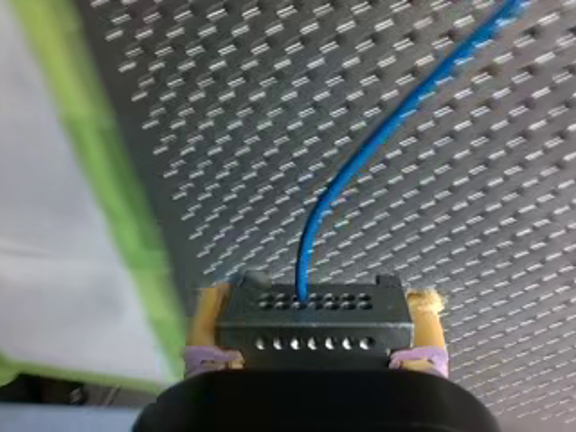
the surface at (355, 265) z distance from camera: 40.9 cm
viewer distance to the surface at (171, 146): 37.8 cm
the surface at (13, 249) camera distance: 51.6 cm
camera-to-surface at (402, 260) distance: 39.3 cm
